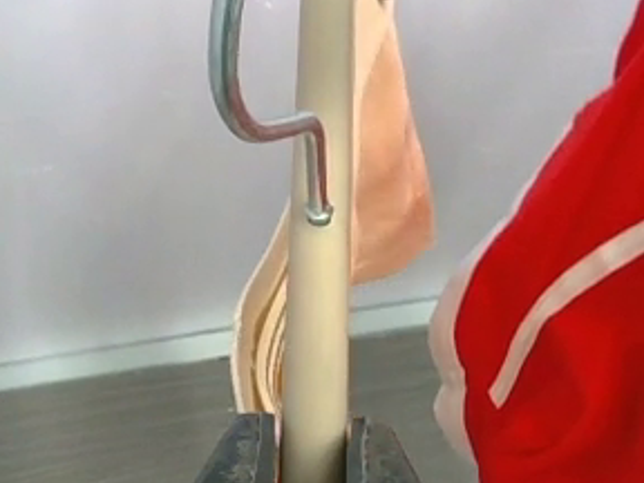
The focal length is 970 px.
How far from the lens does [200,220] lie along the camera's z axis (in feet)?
2.062

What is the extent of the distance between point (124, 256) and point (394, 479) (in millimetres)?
546

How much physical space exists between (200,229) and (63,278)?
98 mm

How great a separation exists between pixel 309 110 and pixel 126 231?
475 millimetres

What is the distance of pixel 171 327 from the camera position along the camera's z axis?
2.344 feet

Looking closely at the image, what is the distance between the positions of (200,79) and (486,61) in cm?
16.5

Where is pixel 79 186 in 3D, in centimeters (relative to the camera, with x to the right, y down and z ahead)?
(-14.4, -3.2, 58.0)

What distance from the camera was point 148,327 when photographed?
70.9 centimetres

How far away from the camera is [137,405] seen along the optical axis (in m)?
0.680

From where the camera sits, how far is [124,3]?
48.5 cm

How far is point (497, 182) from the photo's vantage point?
0.664 metres

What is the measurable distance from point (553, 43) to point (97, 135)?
26.7 cm

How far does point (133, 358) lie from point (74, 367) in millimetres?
42

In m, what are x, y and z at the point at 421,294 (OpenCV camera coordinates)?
(0.077, 0.042, 0.751)

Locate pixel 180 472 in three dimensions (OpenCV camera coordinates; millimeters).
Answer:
(-97, 159, 652)

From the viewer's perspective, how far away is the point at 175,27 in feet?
1.657

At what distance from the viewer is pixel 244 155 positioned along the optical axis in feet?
1.935

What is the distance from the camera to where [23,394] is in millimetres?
678
